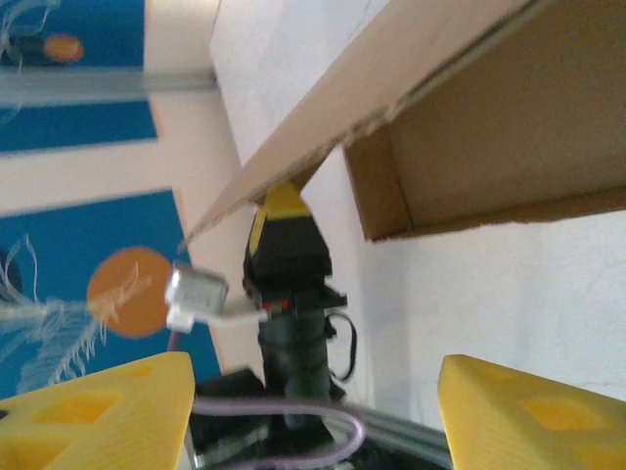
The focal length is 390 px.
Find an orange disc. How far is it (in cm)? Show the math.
Pixel: (131, 279)
Opposite edges: (124, 336), (131, 248)
Size in the image = √((131 - 124)² + (336 - 248)²) = 88 px
True size ≈ 16.0 cm
Depth = focal length × true size / size in the image = 390 × 16.0 / 88 = 70.9 cm
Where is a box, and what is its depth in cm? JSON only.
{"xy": [474, 113], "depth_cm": 27.9}
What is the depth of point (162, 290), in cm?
72.4
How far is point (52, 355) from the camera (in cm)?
63.0
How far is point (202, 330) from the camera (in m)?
0.73
